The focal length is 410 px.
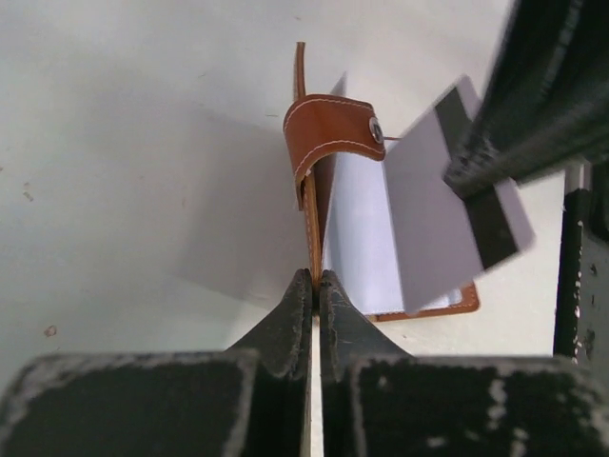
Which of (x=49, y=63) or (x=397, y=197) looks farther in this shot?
(x=49, y=63)

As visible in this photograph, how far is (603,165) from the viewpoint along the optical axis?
301 millimetres

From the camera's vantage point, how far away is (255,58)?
233mm

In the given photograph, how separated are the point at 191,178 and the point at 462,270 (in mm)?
131

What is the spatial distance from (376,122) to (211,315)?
108 millimetres

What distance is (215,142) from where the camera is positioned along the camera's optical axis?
208 millimetres

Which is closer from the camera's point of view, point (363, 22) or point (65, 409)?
point (65, 409)

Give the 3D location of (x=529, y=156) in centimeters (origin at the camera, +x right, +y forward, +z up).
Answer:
(6.6, 11.6, 2.1)

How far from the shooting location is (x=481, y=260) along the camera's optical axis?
0.122m

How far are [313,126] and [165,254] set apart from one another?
0.313 feet

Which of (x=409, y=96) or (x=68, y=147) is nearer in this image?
(x=68, y=147)

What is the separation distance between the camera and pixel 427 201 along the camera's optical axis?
15.3 cm

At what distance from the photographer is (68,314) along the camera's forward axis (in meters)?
0.163

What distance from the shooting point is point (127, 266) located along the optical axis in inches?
6.93

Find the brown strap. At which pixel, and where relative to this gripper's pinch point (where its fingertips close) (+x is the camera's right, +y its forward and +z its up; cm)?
[330, 129], offset (0.3, -2.4, 4.9)

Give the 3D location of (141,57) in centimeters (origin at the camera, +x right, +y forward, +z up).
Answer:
(-8.2, 20.9, 8.6)

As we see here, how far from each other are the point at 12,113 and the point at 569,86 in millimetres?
211

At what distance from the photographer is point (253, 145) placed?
21.5 centimetres

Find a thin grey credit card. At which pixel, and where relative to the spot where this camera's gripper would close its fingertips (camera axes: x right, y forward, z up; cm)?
(435, 219), offset (4.3, -0.2, 2.2)
